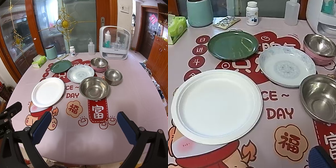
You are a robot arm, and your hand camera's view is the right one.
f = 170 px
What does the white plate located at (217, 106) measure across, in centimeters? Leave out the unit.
23.2
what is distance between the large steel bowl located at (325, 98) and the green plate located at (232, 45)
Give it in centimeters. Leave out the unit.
35.6
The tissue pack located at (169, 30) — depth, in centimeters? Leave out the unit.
60.1
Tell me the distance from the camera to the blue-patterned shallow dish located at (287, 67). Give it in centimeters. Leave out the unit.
51.3
